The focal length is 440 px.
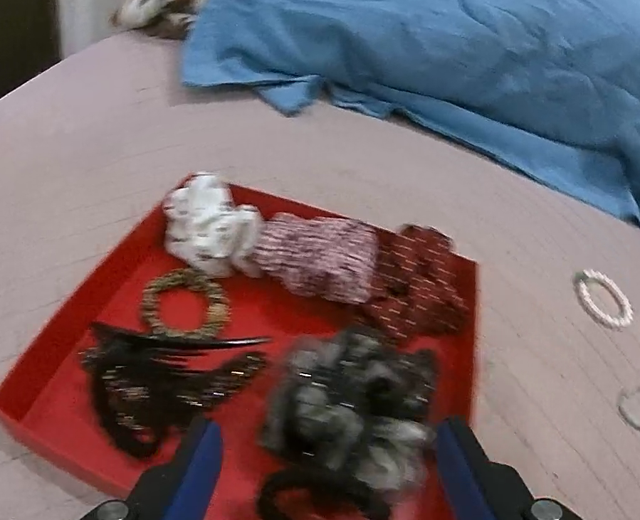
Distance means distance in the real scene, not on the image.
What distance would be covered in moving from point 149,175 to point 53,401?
243 mm

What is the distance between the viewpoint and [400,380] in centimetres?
20.0

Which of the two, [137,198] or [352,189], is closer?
[137,198]

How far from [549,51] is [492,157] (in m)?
0.17

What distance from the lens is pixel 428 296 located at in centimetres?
26.6

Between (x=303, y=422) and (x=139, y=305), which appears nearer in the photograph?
(x=303, y=422)

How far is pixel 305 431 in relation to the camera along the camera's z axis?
0.18m

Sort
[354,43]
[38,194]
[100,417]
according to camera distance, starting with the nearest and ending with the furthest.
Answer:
[100,417]
[38,194]
[354,43]

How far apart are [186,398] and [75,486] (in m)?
0.08

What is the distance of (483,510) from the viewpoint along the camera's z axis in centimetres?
7.3

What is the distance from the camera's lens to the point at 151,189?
0.37 meters

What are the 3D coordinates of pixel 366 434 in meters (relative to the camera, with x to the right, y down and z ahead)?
(0.021, 0.079, 0.186)

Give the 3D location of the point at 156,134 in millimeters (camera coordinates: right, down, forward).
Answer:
(-179, -141, 446)

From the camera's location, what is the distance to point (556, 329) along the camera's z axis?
0.32m

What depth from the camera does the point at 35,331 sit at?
238 mm

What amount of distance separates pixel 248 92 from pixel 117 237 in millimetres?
317

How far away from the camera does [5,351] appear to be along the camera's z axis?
0.22 metres

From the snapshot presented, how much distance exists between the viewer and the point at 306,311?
0.29 m

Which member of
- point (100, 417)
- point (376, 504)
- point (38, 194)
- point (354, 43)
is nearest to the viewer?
point (376, 504)

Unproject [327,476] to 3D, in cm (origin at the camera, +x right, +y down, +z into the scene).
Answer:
(0.3, 9.0, 16.7)

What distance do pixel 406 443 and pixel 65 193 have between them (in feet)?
1.16

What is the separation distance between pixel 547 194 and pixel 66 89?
2.204ft

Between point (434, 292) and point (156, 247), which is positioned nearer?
point (434, 292)
